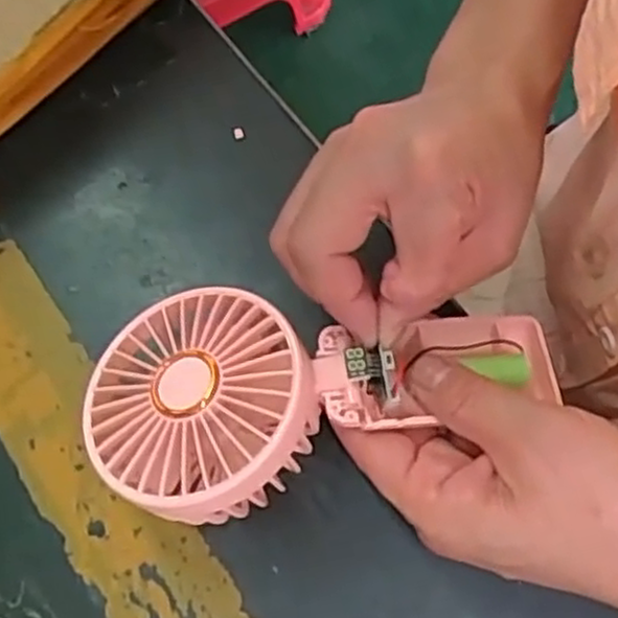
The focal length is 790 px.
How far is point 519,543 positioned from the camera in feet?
0.854

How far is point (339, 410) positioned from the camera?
0.300m

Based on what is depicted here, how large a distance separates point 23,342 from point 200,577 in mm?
131

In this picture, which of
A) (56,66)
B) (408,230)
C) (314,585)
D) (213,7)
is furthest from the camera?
(213,7)

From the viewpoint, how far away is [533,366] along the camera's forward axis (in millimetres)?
322

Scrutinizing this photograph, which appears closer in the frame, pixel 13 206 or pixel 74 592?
pixel 74 592

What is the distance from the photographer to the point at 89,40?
37.8 centimetres

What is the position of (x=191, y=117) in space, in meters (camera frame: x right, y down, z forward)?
(-0.060, -0.099, 0.406)

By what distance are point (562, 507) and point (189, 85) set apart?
0.918ft

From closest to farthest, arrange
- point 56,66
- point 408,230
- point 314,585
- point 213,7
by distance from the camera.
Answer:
point 408,230 < point 314,585 < point 56,66 < point 213,7

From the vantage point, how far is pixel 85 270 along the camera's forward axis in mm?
377

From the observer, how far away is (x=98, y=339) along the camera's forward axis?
36.6cm

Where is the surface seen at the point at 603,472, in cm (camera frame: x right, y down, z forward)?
(9.4, 5.2, 25.1)

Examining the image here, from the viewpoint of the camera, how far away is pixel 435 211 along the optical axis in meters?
0.267

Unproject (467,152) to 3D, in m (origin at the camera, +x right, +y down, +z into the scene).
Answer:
(0.055, -0.054, 0.268)

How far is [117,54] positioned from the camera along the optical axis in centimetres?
41.5

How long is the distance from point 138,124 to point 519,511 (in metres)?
0.268

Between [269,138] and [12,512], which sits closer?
[12,512]

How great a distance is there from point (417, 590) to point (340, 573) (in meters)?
0.031

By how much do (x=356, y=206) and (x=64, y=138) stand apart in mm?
197

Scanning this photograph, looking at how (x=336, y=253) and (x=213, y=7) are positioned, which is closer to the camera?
(x=336, y=253)

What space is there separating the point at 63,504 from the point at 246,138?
190 millimetres

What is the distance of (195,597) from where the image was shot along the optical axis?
32.3cm
